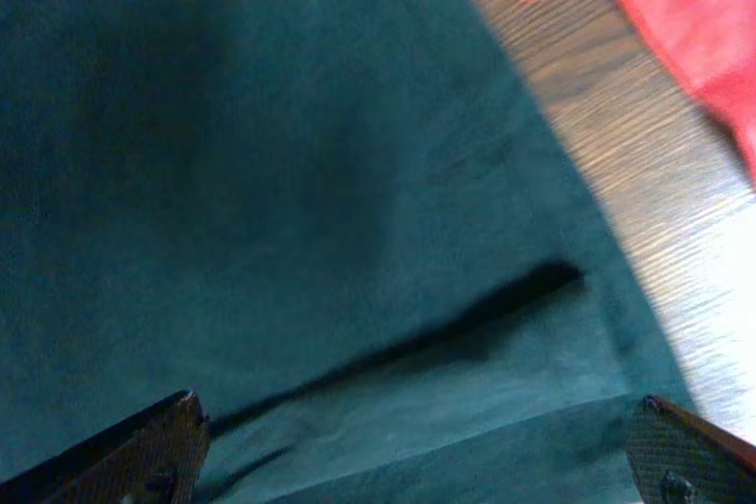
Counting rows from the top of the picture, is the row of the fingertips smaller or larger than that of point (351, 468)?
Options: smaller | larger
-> smaller
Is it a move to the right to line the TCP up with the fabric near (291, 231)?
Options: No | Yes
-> No
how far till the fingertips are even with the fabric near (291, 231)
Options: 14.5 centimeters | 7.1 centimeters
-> 14.5 centimeters
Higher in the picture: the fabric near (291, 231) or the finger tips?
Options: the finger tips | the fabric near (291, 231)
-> the fabric near (291, 231)
